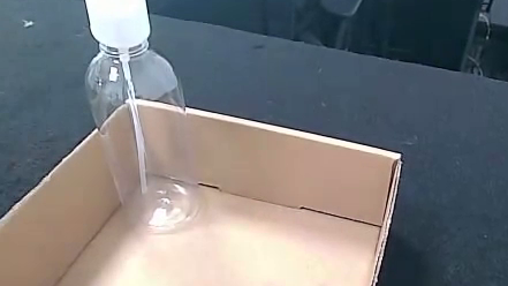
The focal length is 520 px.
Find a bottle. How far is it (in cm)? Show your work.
Pixel: (127, 74)
Edge pixels: (89, 101), (174, 74)
Size in pixels = √((174 − 89)² + (101 − 74)²) = 89 px
True size ≈ 3.8 cm
Distance from the camera = focal length × true size ÷ size in pixels = 520 × 3.8 ÷ 89 = 22.2 cm
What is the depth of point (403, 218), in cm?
29.8
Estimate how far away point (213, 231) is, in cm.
28.3
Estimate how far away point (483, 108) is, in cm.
37.8
